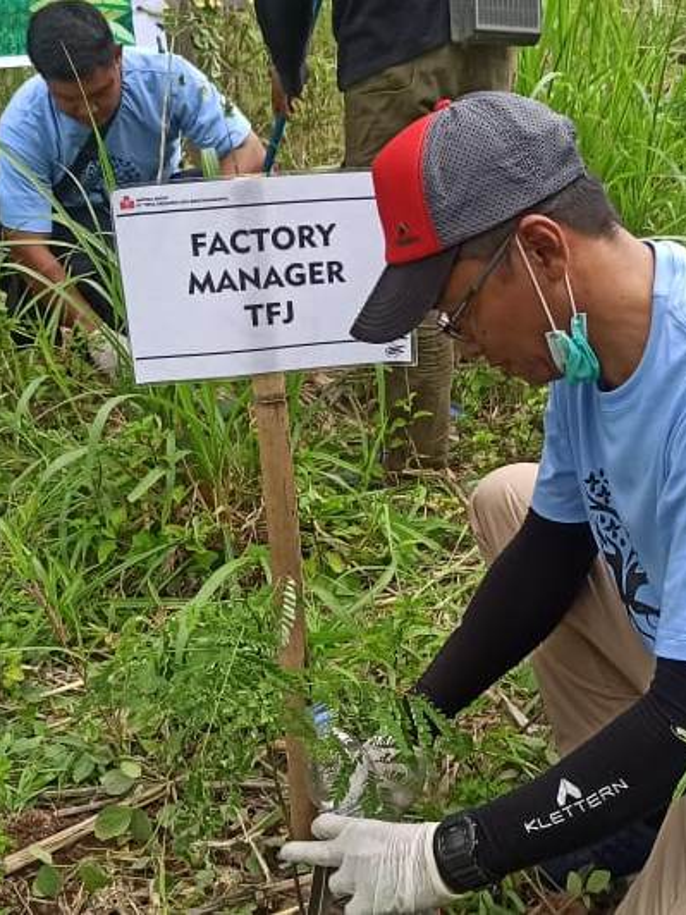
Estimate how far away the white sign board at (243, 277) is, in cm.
146.0
